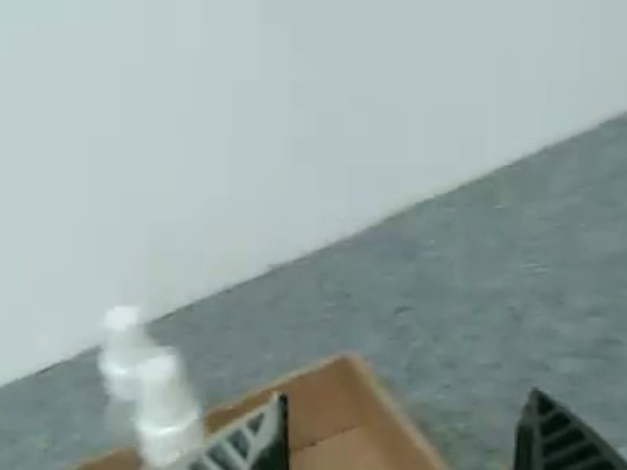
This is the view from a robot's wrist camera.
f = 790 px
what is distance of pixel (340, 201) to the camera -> 585 mm.
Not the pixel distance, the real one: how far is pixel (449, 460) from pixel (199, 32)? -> 288 mm.
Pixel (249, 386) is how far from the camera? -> 438 mm.
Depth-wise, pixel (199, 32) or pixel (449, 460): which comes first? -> Pixel (449, 460).
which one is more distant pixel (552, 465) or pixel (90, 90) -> Pixel (90, 90).
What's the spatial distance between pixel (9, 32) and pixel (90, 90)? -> 52 mm.
